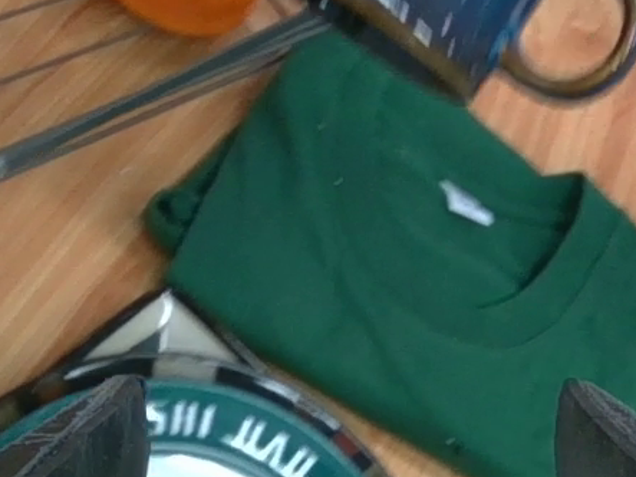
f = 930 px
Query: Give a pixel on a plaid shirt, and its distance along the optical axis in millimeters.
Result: plaid shirt not visible
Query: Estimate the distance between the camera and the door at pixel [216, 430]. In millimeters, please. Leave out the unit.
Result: not visible
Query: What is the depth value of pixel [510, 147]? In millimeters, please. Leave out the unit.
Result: 578
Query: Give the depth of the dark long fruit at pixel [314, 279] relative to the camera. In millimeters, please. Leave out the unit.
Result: not in the image
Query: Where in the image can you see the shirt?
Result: [437, 280]
